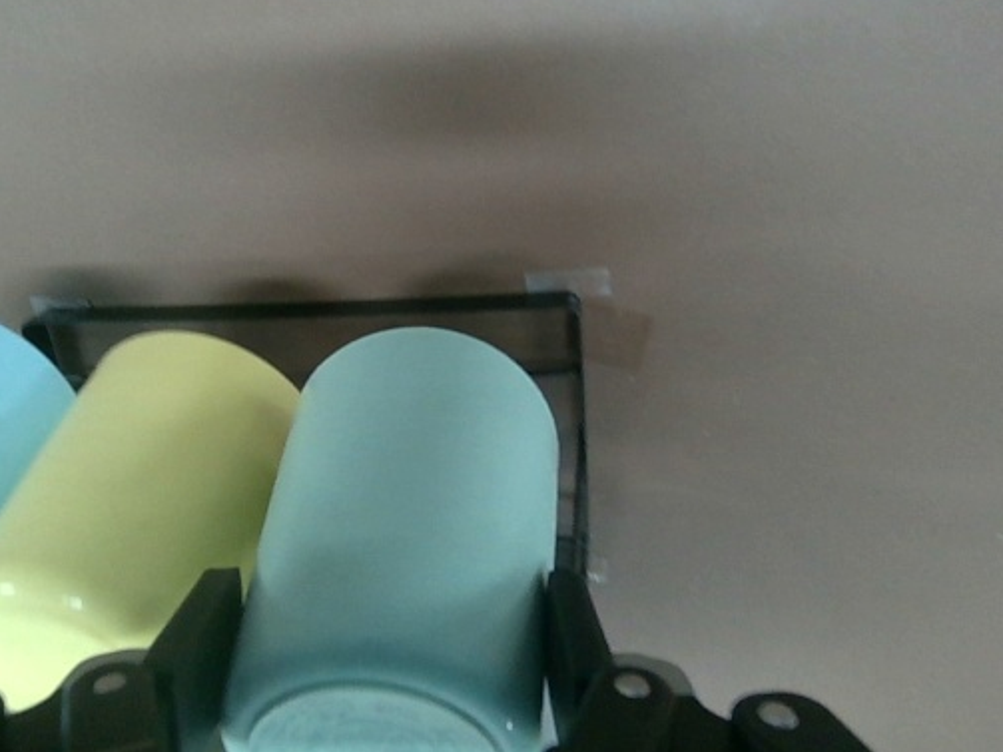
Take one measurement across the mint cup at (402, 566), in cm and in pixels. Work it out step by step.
True size ≈ 5.6 cm
Opposite edges: (258, 562), (549, 571)
Size in pixels = √((549 − 258)² + (571 − 562)²) = 291 px
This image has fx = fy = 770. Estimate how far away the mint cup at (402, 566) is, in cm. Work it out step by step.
Depth = focal length × true size ÷ size in pixels = 770 × 5.6 ÷ 291 = 14.8 cm
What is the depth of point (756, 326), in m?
0.28
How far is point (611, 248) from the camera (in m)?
0.28
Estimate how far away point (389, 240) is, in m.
0.29
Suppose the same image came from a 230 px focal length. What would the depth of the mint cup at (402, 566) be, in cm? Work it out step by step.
Depth = focal length × true size ÷ size in pixels = 230 × 5.6 ÷ 291 = 4.4 cm
